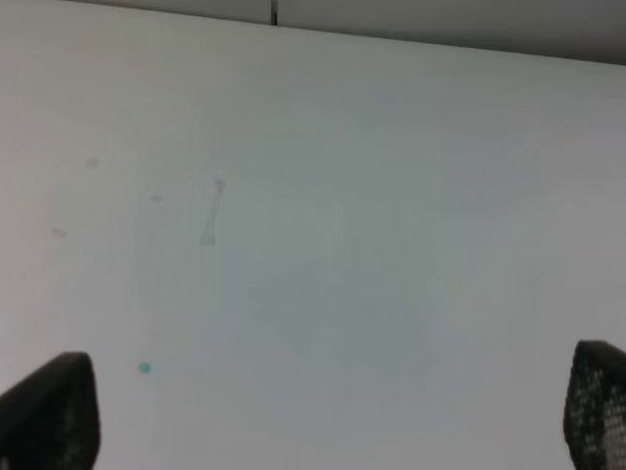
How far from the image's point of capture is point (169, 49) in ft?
1.989

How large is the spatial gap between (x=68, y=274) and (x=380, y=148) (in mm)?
272

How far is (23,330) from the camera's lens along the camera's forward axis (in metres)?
0.403

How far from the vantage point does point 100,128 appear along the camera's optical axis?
0.527 m

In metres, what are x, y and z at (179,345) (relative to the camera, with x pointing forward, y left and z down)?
(0.404, 0.087, 0.072)

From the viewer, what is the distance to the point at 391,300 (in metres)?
0.437

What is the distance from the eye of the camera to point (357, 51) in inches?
24.66

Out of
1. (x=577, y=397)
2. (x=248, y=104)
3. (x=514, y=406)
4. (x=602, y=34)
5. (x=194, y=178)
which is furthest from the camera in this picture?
(x=602, y=34)

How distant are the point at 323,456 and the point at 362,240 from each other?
167 millimetres

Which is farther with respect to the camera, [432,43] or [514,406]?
[432,43]

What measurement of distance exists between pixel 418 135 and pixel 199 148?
0.193 m

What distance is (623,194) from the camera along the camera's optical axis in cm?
52.4

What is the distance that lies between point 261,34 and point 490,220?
30.8 cm

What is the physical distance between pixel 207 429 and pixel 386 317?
0.460 ft

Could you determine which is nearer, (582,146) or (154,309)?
(154,309)

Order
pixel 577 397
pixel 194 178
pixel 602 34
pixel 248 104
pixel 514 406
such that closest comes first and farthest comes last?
1. pixel 577 397
2. pixel 514 406
3. pixel 194 178
4. pixel 248 104
5. pixel 602 34

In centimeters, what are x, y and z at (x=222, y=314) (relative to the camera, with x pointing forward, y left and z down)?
(42.1, 6.1, 5.4)

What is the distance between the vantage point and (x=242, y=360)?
15.76 inches

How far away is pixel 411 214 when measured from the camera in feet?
1.611

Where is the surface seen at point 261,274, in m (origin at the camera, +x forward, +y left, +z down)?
(0.444, 0.037, 0.028)

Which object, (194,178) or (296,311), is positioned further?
(194,178)

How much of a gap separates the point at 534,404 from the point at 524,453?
1.35 inches

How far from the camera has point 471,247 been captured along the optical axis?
474 millimetres
